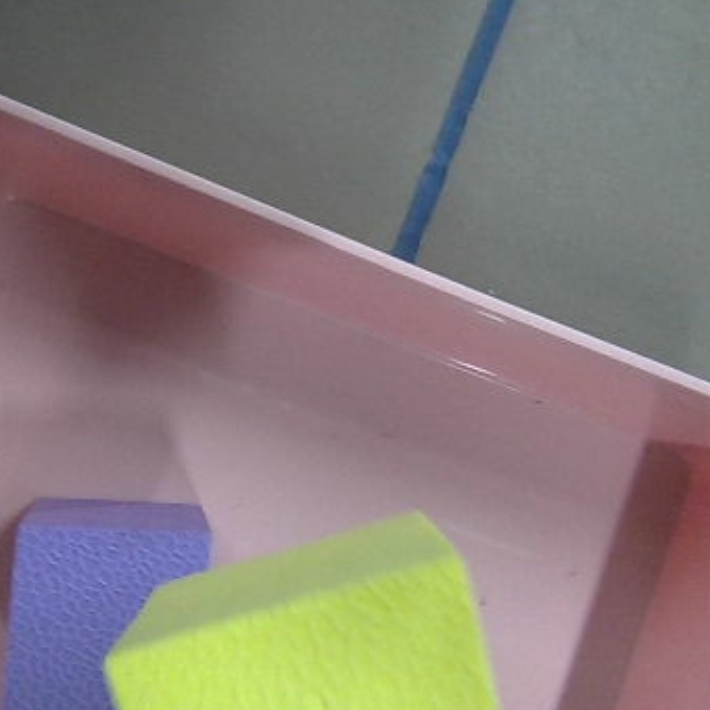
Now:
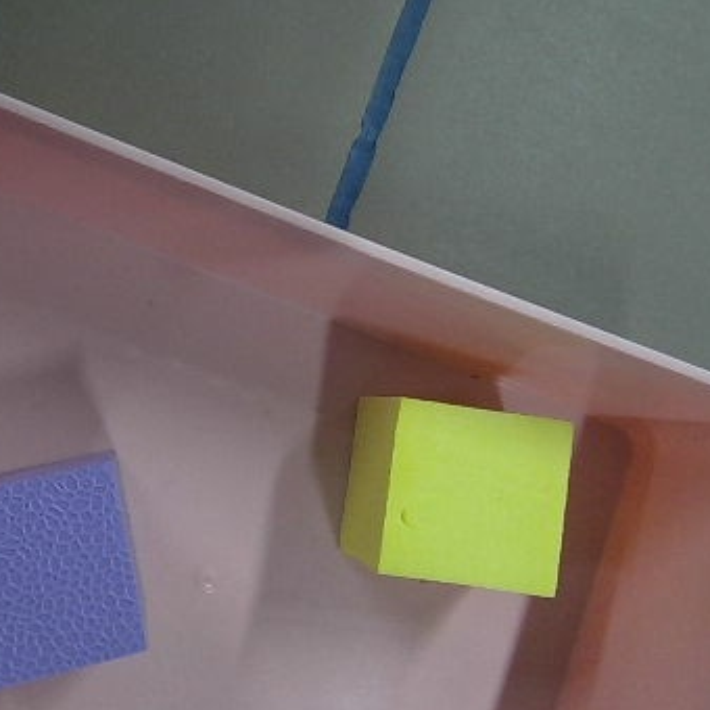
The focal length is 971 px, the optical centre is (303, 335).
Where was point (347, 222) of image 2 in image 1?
[417, 248]
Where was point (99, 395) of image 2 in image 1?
[173, 417]
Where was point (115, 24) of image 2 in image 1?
[192, 47]
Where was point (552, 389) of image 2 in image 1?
[617, 417]
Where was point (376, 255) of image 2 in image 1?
[465, 300]
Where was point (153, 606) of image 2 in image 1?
hidden
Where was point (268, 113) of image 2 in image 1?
[341, 138]
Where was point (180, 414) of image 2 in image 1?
[251, 436]
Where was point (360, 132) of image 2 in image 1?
[431, 157]
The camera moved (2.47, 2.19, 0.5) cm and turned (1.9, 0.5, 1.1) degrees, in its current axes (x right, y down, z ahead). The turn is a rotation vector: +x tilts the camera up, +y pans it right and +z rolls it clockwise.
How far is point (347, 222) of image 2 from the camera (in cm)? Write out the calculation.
Same point in image 1: (417, 248)
Lens distortion: small
Corrected for the turn = (417, 248) rotated by (-1.9, -0.5, -1.1) degrees = (407, 278)
Parallax in x = 407 - 347 = 60 px
Pixels from centre = 407 - 303 = 104 px
Depth = (focal length · move right - pixels from centre · move ahead) / parallax = (971 · 2.47 - 104 · 0.5) / 60 = (2398.37 - 52) / 60 = 2346.37 / 60 = 39.1 cm
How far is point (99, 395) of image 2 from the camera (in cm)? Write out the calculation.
Same point in image 1: (173, 417)
Lens distortion: small
Corrected for the turn = (173, 417) rotated by (-1.9, -0.5, -1.1) degrees = (166, 452)
Parallax in x = 166 - 99 = 67 px
Pixels from centre = 166 - 303 = -137 px
Depth = (focal length · move right - pixels from centre · move ahead) / parallax = (971 · 2.47 - (-137) · 0.5) / 67 = (2398.37 - (-68.5)) / 67 = 2466.87 / 67 = 36.8 cm
